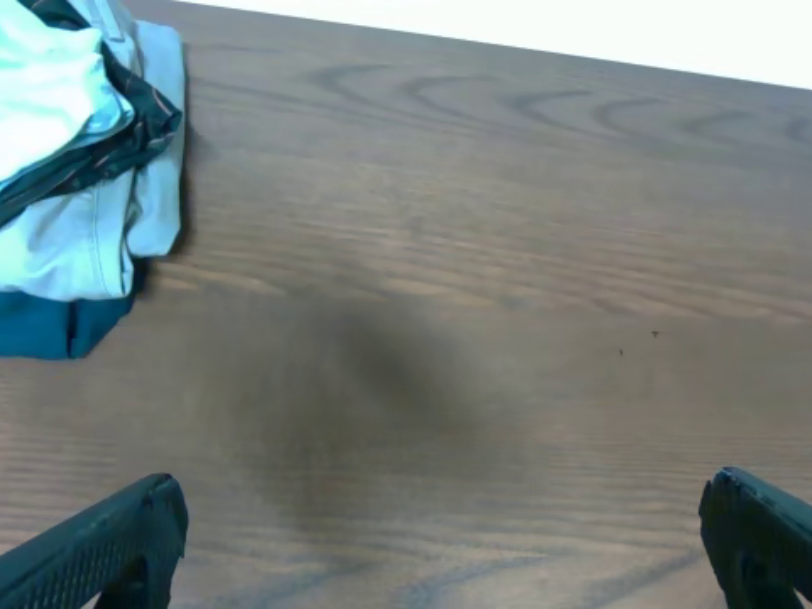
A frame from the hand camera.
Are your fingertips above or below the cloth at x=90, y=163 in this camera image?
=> The fingertips appear below the cloth at x=90, y=163 in the camera image.
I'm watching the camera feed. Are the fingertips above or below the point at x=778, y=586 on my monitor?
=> The fingertips appear above the point at x=778, y=586 in the photo.
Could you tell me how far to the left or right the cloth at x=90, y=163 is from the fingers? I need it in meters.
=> 0.222 meters left.
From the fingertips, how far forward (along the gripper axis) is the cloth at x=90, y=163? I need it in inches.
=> About 10.8 inches, forward only.
